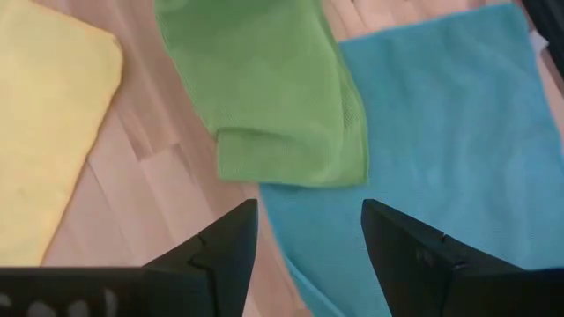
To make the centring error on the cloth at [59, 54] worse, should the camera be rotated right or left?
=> Right
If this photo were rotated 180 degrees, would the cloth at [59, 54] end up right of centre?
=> Yes
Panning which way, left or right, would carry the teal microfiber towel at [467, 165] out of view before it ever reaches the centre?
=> Left
